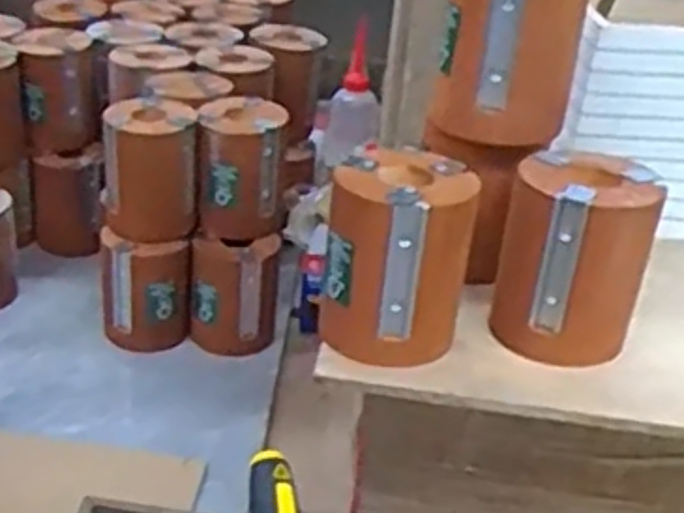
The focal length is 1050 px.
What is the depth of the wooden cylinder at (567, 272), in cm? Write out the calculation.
Edges: (599, 154), (546, 364)
Actual size: about 12.4 cm
Size in the image = sqrt((599 - 546)^2 + (364 - 154)^2) = 217 px
Distance = focal length * actual size / size in the image = 1050 * 12.4 / 217 = 60.0 cm
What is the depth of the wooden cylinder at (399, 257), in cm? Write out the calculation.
Edges: (399, 149), (399, 368)
Actual size: about 12.4 cm
Size in the image = 368 - 149 = 219 px
Distance = focal length * actual size / size in the image = 1050 * 12.4 / 219 = 59.5 cm
